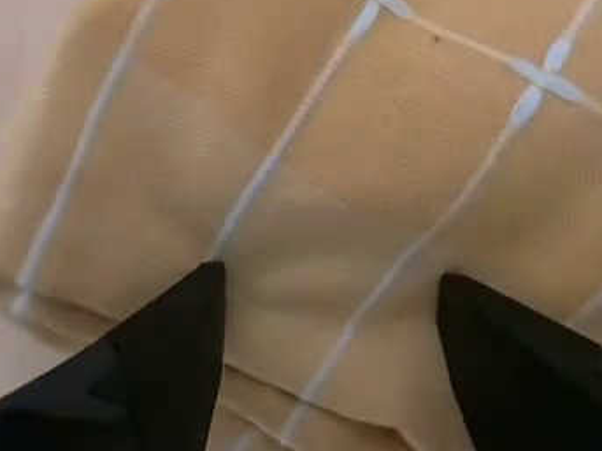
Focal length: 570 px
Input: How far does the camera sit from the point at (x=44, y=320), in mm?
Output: 124
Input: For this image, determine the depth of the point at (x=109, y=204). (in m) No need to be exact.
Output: 0.11
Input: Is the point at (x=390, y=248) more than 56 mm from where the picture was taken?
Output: yes
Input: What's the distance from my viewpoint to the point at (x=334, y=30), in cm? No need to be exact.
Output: 10
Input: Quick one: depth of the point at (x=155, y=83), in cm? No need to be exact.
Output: 11
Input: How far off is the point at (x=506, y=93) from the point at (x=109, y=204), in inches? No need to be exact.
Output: 3
